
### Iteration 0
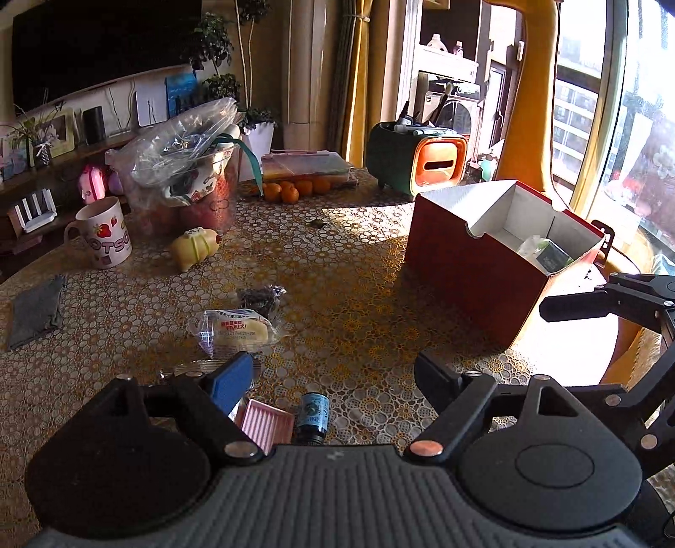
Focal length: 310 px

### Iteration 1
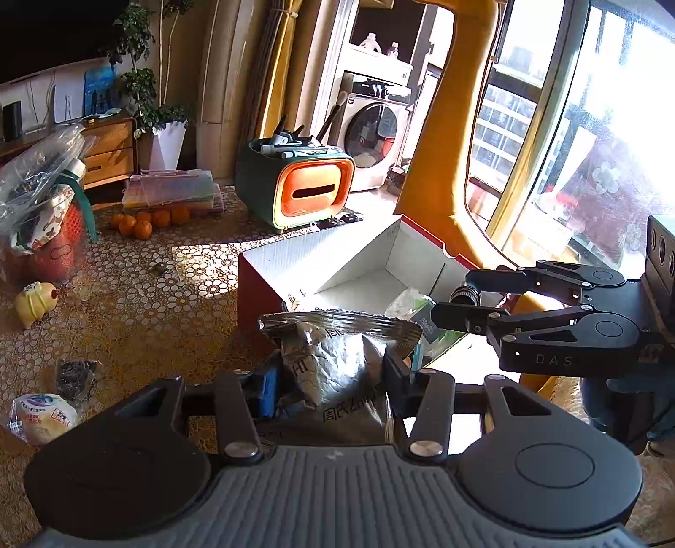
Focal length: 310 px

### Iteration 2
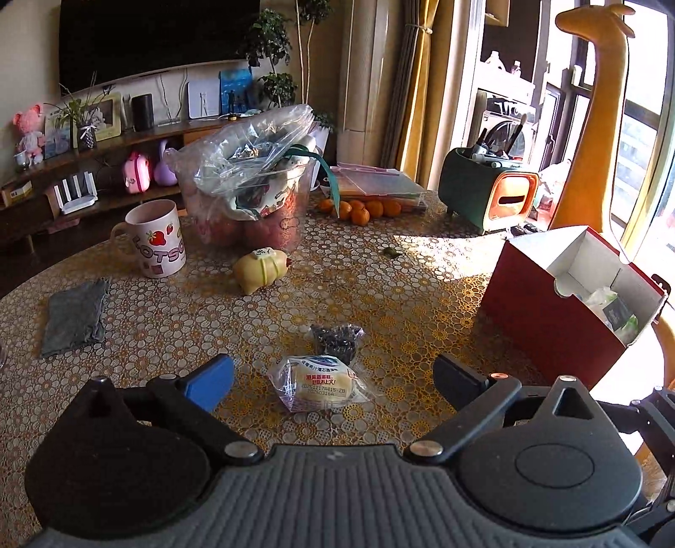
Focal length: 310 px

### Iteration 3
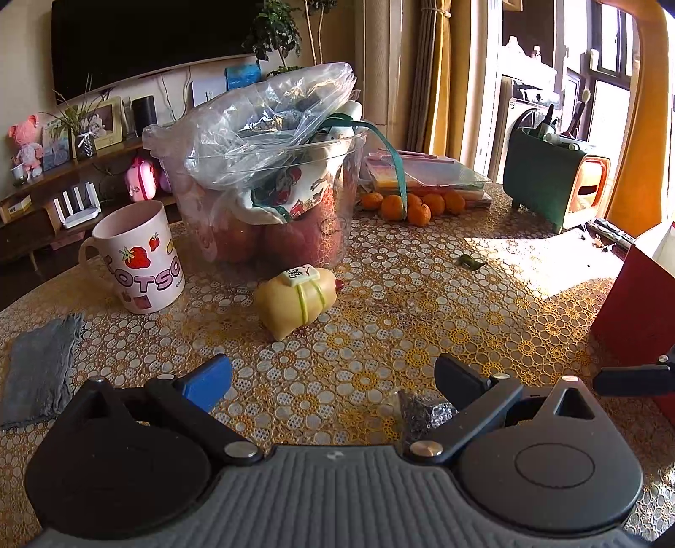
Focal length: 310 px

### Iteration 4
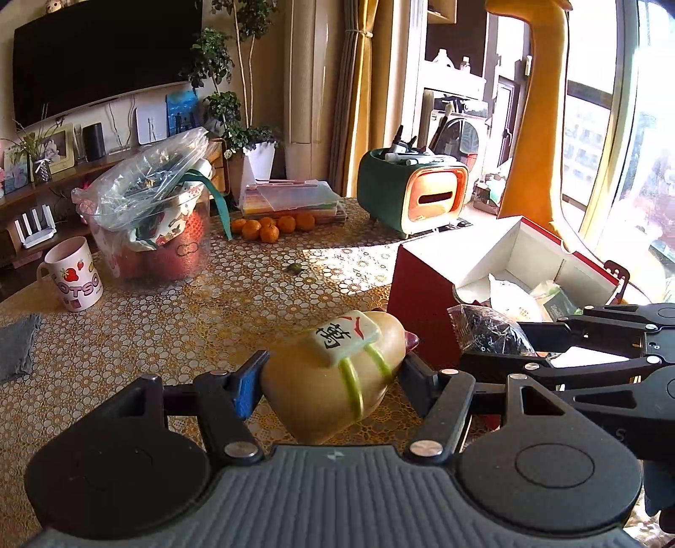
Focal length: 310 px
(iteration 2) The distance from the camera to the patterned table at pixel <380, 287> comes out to 0.43 m.
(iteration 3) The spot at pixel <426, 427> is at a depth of 0.17 m.
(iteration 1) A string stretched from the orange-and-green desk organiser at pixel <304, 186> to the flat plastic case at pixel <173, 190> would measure 0.26 m.
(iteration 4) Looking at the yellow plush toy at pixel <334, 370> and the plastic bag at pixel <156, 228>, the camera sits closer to the yellow plush toy.
